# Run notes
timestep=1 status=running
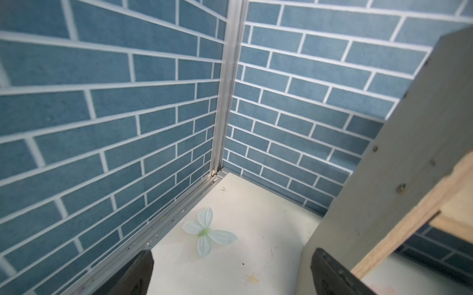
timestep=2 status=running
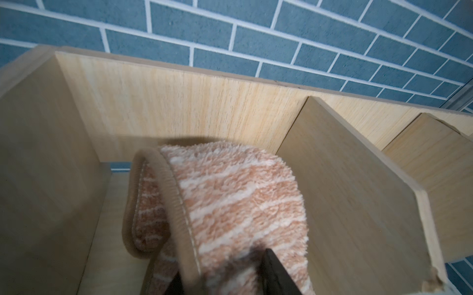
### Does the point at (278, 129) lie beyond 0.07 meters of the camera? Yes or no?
yes

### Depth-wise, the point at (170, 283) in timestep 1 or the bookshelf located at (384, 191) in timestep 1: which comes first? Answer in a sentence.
Of the point at (170, 283) in timestep 1 and the bookshelf located at (384, 191) in timestep 1, nearest the camera position is the bookshelf located at (384, 191) in timestep 1.

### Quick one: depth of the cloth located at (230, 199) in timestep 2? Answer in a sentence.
Seen from the camera, the cloth located at (230, 199) in timestep 2 lies at a depth of 0.084 meters.

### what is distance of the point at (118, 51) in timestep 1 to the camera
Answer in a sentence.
The camera sees the point at (118, 51) in timestep 1 at a depth of 0.220 meters.

